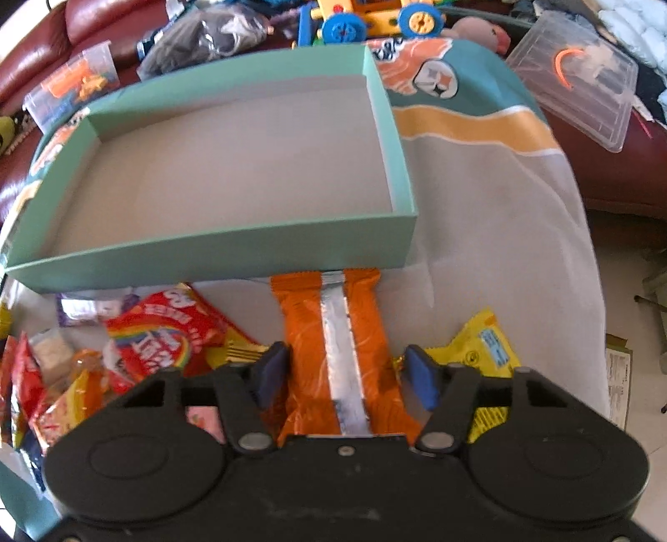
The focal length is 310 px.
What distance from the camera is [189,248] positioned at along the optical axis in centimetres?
16.6

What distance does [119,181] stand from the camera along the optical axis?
0.869 feet

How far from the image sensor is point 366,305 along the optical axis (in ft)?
0.56

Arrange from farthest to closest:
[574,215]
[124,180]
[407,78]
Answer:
[407,78]
[124,180]
[574,215]

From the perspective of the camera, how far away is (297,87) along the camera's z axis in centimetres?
29.8

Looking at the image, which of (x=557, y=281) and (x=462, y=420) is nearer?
(x=462, y=420)

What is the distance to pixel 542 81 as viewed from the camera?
1.384ft

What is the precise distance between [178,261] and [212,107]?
0.765 ft

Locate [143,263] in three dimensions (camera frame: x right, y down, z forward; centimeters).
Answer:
(-13.6, -0.9, 17.7)

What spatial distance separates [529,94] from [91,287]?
494 millimetres

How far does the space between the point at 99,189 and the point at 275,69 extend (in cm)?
24.1

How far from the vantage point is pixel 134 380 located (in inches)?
5.70

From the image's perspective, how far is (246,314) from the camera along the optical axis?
0.20 m

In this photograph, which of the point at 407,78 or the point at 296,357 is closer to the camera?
the point at 296,357

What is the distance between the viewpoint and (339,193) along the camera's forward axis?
0.769 ft

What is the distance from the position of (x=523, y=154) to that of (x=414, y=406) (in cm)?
25.4

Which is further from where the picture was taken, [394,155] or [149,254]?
[394,155]

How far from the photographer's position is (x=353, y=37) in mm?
365

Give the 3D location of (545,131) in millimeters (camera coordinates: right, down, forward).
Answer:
(211, -152, 251)

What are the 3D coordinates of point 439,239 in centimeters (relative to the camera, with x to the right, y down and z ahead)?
(6.7, -2.6, 21.4)

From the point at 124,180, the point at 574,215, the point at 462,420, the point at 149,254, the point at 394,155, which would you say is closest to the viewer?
the point at 462,420

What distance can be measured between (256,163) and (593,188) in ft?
1.83

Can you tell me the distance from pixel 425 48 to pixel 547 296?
1.031 feet
